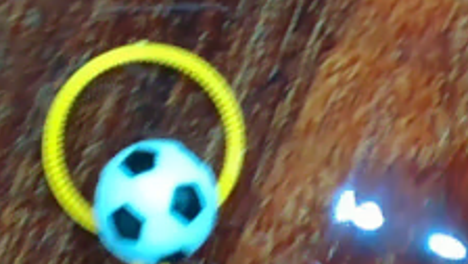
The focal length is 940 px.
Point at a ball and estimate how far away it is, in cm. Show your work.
Pixel: (157, 204)
Opposite edges: (94, 216), (216, 188)
Size in the image = √((216 - 94)² + (216 - 188)²) = 125 px
Physical size ≈ 3.5 cm
Distance = focal length × physical size / size in the image = 940 × 3.5 / 125 = 26.3 cm
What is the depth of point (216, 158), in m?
0.289
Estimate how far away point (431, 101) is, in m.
0.291
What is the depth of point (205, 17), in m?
0.286
